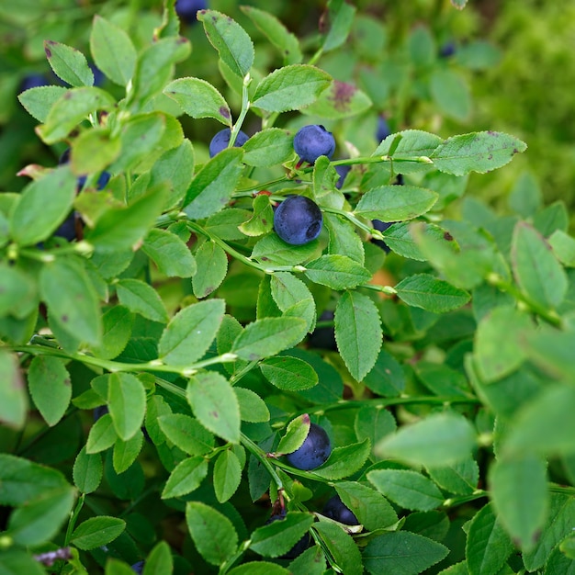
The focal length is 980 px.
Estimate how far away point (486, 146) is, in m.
0.175
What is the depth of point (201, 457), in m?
0.162
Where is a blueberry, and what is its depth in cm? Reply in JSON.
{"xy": [298, 219], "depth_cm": 17.1}
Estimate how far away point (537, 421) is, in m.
0.116
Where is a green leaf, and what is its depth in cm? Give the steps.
Pixel: (431, 441)
Endpoints: (375, 450), (474, 434)
Size in pixels = sqrt((474 - 375)^2 + (450 - 434)^2) = 100 px
Actual size ≈ 1.3 cm
Depth = focal length * actual size / size in pixels = 980 * 1.3 / 100 = 12.7 cm
